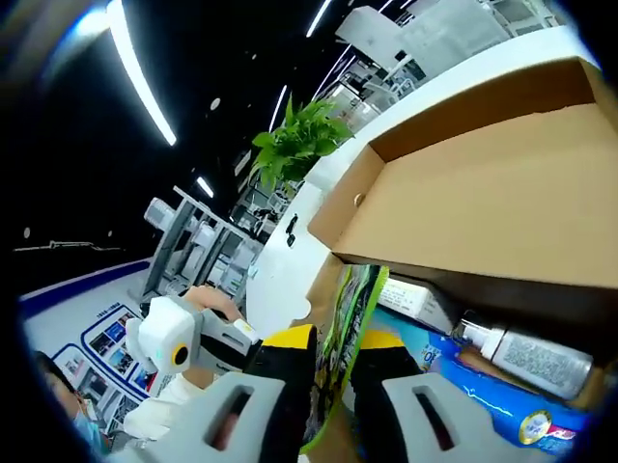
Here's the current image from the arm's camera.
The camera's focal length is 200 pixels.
[request] Is the spot at column 301, row 161 further away from the camera than the spot at column 399, row 161? Write 1 for yes and 0 for no.
[reply] 1
[request] So how far away from us is the spot at column 292, row 168 in this picture? In centimeters, please. Reply in plain English.
[reply] The spot at column 292, row 168 lies at roughly 61.1 centimeters from the camera.
[request] The spot at column 452, row 193 or the spot at column 464, row 232: which one is nearer the camera? Reply in plain English.
[reply] Between the spot at column 452, row 193 and the spot at column 464, row 232, the lens is nearest to the spot at column 464, row 232.
[request] What's the distance from my viewpoint to the spot at column 354, row 87? In centimeters, please. Reply in plain English.
[reply] The z-distance from the camera to the spot at column 354, row 87 is 356.3 centimeters.
[request] At what distance from the camera does the spot at column 482, row 204 appear? In centimeters, please. Reply in plain English.
[reply] The image puts the spot at column 482, row 204 at a depth of 11.4 centimeters.
[request] what's the real distance the spot at column 399, row 161 to the spot at column 482, row 204
In centimeters, please. Reply in plain English.
[reply] In the real scene, the spot at column 399, row 161 and the spot at column 482, row 204 are separated by 18.5 centimeters, point to point.
